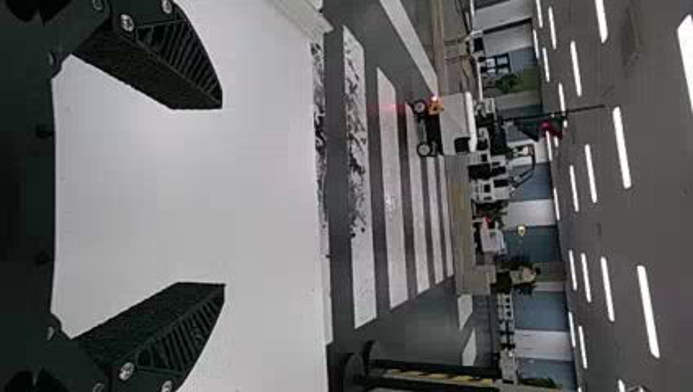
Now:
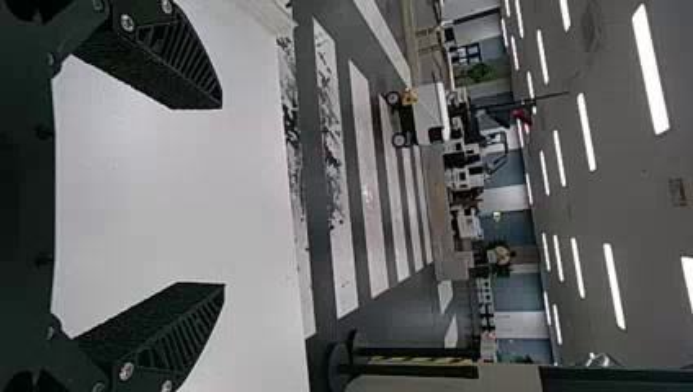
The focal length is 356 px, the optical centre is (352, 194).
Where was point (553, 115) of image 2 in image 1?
[585, 128]
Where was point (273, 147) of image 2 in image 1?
[303, 153]
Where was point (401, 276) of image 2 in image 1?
[420, 288]
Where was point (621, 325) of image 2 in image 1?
[655, 353]
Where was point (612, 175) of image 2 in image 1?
[648, 193]
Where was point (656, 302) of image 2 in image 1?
out of view
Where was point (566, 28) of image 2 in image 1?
[603, 41]
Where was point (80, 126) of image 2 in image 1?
[111, 126]
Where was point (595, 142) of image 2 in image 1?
[631, 159]
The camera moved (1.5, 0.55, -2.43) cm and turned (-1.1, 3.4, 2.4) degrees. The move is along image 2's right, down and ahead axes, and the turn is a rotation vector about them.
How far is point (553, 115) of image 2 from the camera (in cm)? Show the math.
Same point in image 1: (585, 128)
Lens distortion: small
Corrected for the turn = (585, 128) rotated by (1.1, -3.4, -2.4) degrees = (554, 114)
Shift in x = 554 - 553 = 1 px, too small to triangulate
Estimated depth ≈ 790.7 cm
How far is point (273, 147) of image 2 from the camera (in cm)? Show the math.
Same point in image 1: (303, 153)
Lens distortion: small
Corrected for the turn = (303, 153) rotated by (1.1, -3.4, -2.4) degrees = (279, 148)
Shift in x = 279 - 273 = 6 px, too small to triangulate
Estimated depth ≈ 59.5 cm
